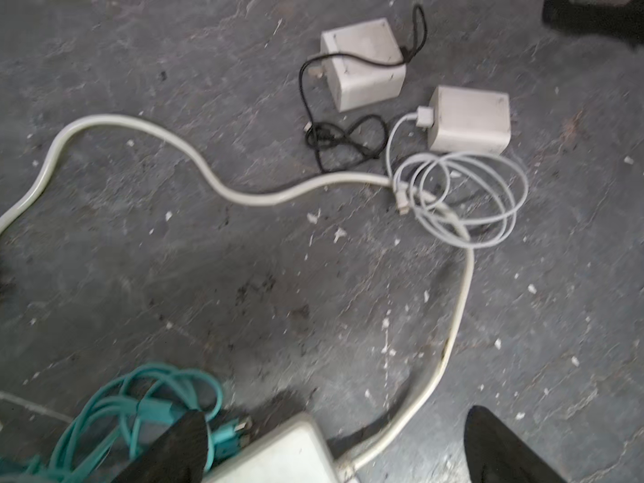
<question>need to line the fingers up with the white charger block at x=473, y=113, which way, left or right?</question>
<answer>right</answer>
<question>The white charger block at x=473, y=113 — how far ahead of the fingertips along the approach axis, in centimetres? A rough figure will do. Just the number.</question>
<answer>20</answer>
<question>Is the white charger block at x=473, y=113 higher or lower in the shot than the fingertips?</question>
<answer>higher</answer>
